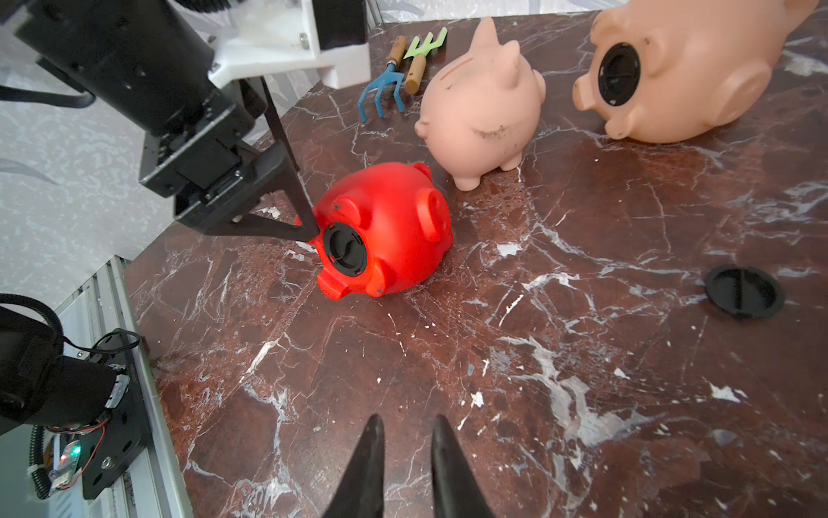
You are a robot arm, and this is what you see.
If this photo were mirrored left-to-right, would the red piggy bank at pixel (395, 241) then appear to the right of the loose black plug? Yes.
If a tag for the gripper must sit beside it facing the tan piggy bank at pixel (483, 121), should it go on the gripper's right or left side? Right.
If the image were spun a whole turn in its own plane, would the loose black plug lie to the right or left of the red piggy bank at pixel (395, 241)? Right.
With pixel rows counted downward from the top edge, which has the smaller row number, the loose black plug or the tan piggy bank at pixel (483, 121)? The tan piggy bank.
